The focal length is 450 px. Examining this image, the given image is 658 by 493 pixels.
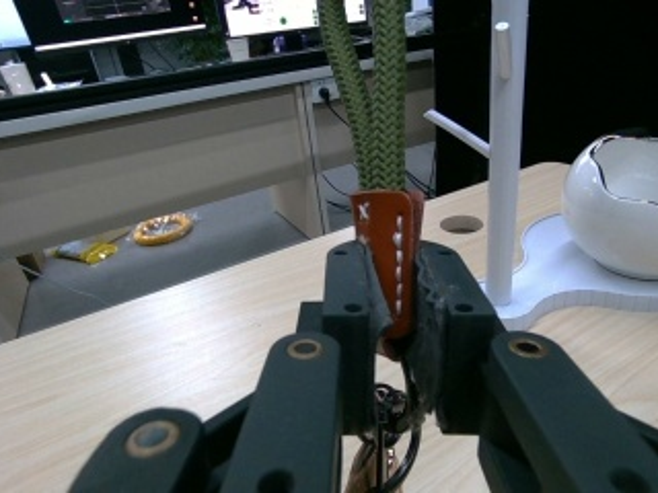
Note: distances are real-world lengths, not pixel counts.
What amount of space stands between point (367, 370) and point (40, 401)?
0.359 m

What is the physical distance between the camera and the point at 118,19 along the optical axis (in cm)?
177.0

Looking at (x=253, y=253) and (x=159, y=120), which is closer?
(x=159, y=120)

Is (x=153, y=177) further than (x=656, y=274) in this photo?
Yes

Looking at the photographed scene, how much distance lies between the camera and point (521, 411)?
59 millimetres

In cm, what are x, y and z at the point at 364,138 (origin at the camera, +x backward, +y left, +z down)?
(-10.4, -0.9, -2.5)

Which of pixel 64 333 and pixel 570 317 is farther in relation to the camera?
pixel 64 333

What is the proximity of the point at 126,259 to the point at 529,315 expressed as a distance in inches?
84.20

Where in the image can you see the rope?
[373, 93]

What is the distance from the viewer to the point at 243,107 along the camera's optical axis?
5.229 feet

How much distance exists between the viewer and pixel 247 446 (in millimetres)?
52

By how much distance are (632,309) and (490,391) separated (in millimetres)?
343

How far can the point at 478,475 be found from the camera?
9.53 inches

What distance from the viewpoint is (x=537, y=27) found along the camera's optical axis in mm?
976

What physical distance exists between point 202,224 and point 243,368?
2194 millimetres

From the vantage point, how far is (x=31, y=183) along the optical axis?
1387mm

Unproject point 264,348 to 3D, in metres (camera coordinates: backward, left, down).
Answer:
(-0.365, 0.052, 0.082)

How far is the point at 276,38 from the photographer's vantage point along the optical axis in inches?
77.26
